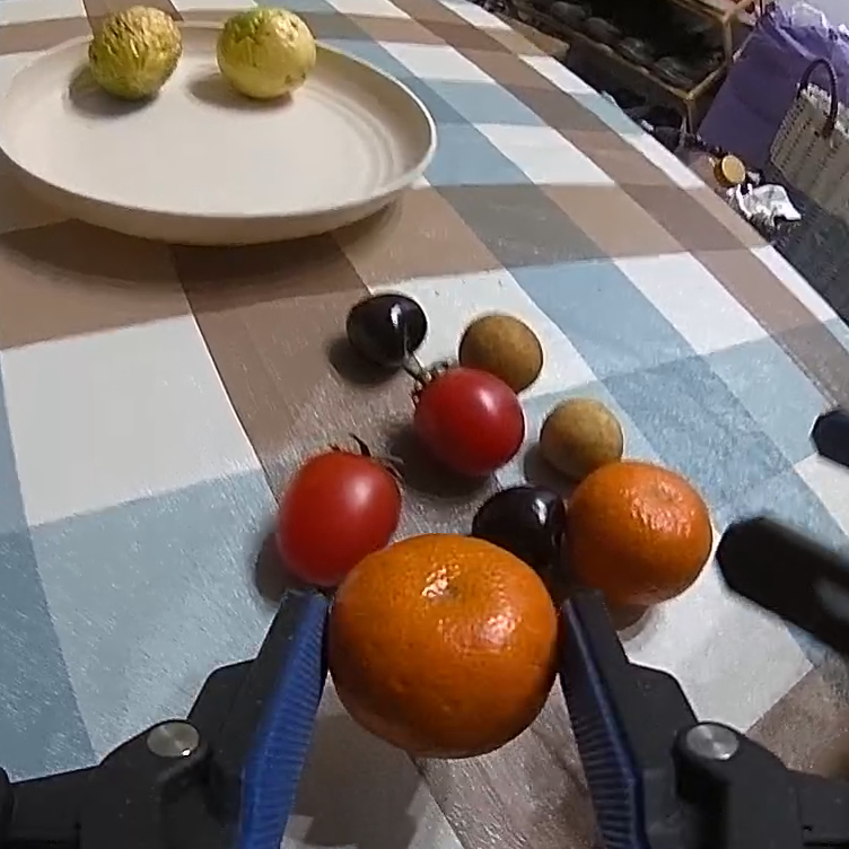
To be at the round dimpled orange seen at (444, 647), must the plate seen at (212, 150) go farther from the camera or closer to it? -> Closer.
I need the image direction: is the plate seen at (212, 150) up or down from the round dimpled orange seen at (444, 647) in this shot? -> Up.
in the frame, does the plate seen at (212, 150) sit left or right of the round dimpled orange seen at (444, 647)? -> Left.
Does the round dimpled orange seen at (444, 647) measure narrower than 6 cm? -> Yes.
